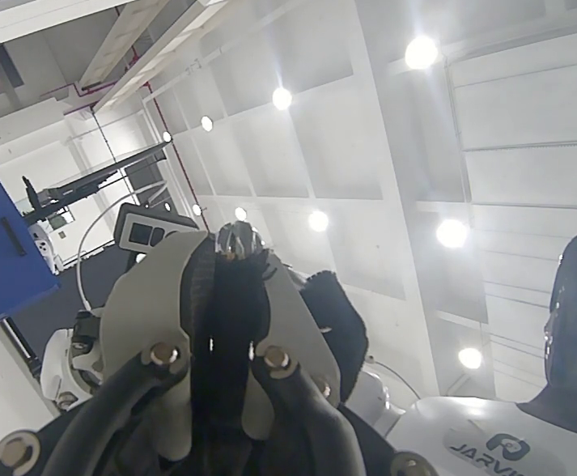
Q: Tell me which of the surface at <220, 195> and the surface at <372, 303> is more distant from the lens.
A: the surface at <220, 195>
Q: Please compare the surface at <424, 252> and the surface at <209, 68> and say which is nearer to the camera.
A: the surface at <424, 252>
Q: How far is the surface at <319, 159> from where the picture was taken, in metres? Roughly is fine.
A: approx. 4.8 m
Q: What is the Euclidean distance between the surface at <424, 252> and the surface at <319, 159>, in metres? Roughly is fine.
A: approx. 1.6 m
